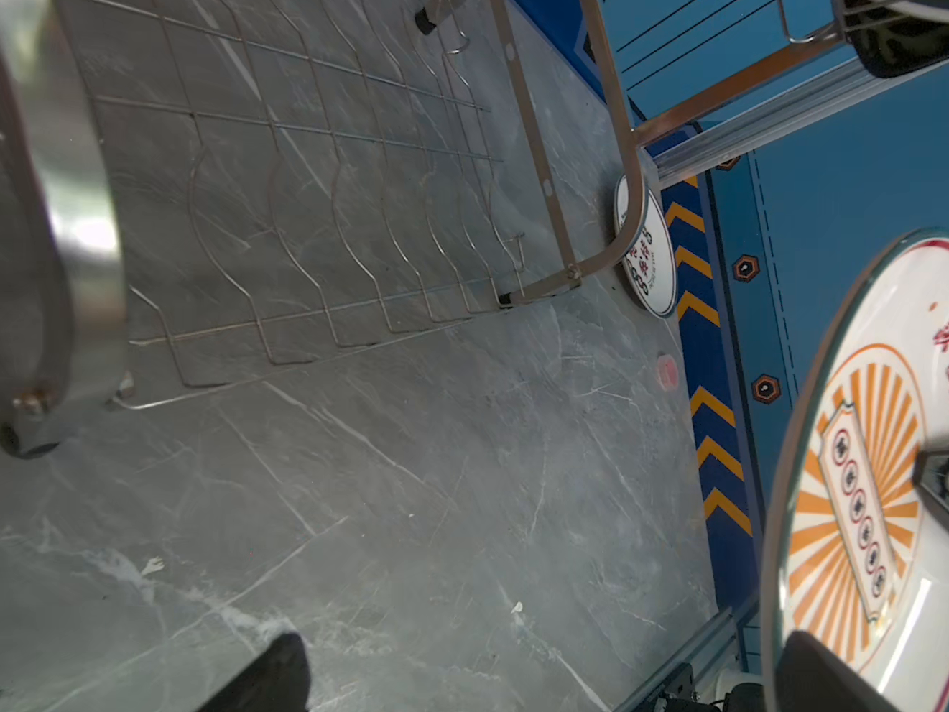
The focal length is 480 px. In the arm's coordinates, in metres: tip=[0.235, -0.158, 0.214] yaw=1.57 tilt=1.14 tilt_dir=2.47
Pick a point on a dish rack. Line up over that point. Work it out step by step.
Dish rack: at (217, 110)
Going straight down, the gripper lands at: (160, 610)
Gap right in the picture ~ -0.024 m (as if seen from straight overhead; perspective puts the point's pixel right of the landing spot)
Gap up in the picture ~ 0.235 m
Picture right, in the arm's axes = (cos(yaw), sin(yaw)) = (cos(1.57), sin(1.57)) = (0.001, 1.000)
Picture up, in the arm's axes = (-sin(yaw), cos(yaw)) = (-1.000, 0.001)
Move = gap right * picture right + gap up * picture up = -0.024 * (0.001, 1.000) + 0.235 * (-1.000, 0.001) = (-0.235, -0.024) m
Target = tip + move = (0.235, -0.158) + (-0.235, -0.024) = (0.000, -0.182) m
Distance to move = sqrt((-0.235)**2 + (-0.024)**2) = 0.236 m
Lined up before the move (within 0.02 m)? 0.236 >= 0.02, so no
